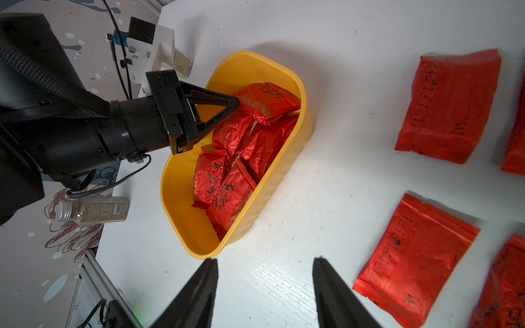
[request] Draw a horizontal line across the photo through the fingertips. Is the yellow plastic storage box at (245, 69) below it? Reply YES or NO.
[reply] NO
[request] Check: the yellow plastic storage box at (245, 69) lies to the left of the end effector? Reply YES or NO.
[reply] YES
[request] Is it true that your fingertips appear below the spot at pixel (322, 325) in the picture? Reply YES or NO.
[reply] NO
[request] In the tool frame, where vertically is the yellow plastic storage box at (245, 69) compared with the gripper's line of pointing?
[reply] 3.2 inches up
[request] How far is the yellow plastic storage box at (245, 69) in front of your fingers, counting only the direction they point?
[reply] Around 8.9 inches
